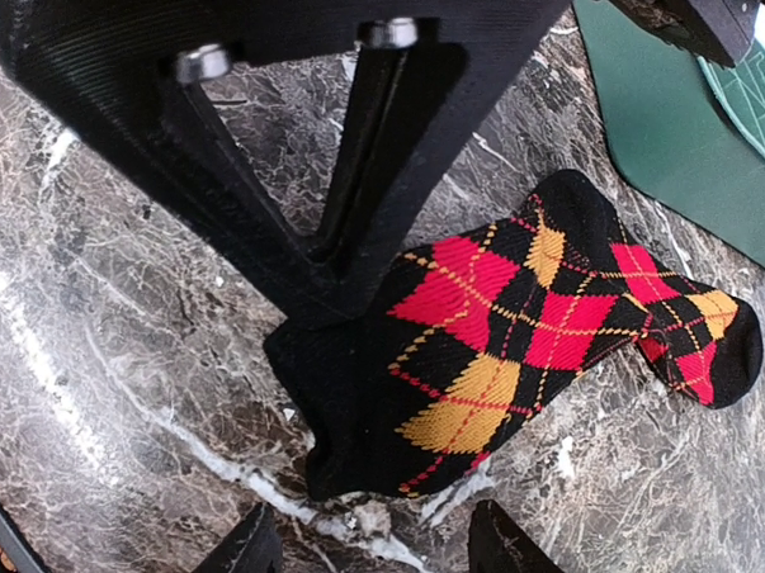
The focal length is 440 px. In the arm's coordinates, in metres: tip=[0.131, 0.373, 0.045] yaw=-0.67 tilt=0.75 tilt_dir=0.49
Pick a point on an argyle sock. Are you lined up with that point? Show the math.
Argyle sock: pixel (483, 320)
Where the gripper would land if lowered straight down: (340, 464)
Offset right in the image ≈ 0.048 m
Offset up in the image ≈ 0.044 m
Image right, in the arm's axes = (cos(yaw), sin(yaw)) = (cos(-0.67), sin(-0.67)) = (0.784, -0.621)
Image up, in the arm's axes = (-sin(yaw), cos(yaw)) = (0.621, 0.784)
Move = offset right × image right + offset up × image up = 0.048 × (0.784, -0.621) + 0.044 × (0.621, 0.784) = (0.065, 0.005) m
New position = tip + move = (0.131, 0.373) + (0.065, 0.005) = (0.196, 0.378) m
Distance to move = √(0.065² + 0.005²) = 0.065 m
Lined up (within 0.02 m)? 0.065 ≥ 0.02, so no
